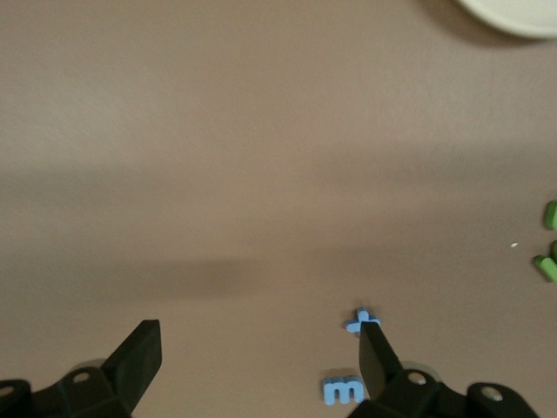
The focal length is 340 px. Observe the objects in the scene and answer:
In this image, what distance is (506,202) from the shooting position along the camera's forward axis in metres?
0.285

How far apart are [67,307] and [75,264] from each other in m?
0.042

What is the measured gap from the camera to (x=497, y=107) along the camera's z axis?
0.268m

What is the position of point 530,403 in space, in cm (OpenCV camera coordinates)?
(24.3, 18.6, 32.7)

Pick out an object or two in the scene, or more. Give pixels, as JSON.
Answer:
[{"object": "small blue cross-shaped letter", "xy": [360, 320]}]

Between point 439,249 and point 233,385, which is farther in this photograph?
point 233,385

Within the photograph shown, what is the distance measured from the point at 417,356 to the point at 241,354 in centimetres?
16.4

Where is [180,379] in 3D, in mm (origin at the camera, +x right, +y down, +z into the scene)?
(-94, 155, 313)

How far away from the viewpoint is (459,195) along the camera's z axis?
0.283m

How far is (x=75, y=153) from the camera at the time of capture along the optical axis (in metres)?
0.268

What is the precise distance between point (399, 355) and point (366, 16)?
0.956ft

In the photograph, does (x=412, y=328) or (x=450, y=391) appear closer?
(x=450, y=391)

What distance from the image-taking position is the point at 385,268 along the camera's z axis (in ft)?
0.967

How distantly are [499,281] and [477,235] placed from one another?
50 millimetres

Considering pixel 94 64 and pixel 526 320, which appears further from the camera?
pixel 526 320

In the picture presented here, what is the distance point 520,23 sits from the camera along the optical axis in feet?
0.794

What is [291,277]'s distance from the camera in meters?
0.294

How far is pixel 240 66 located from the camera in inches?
10.13
